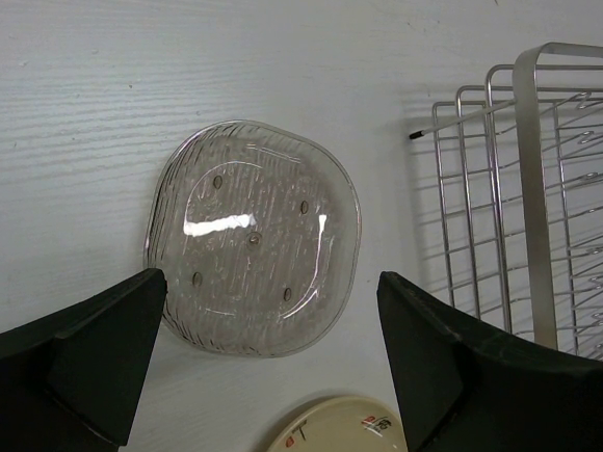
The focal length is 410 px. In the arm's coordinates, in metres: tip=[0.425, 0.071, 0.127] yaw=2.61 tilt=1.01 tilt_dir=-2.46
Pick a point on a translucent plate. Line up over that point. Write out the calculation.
Translucent plate: pixel (255, 236)
Spot straight below the gripper: (184, 266)
Error right in the image: about 0.048 m
Error up in the image: about 0.019 m
Image right, in the arm's axes = (cos(yaw), sin(yaw)) = (cos(2.61), sin(2.61)) = (-0.862, 0.507)
Image up, in the arm's axes = (-sin(yaw), cos(yaw)) = (-0.507, -0.862)
Move = error right * image right + error up * image up = 0.048 * (-0.862, 0.507) + 0.019 * (-0.507, -0.862) = (-0.051, 0.008) m
Target = tip + move = (0.425, 0.071) + (-0.051, 0.008) = (0.374, 0.079) m
Distance to move = sqrt((-0.051)^2 + 0.008^2) = 0.052 m
Lined up to begin with (within 0.02 m)? 0.052 >= 0.02, so no
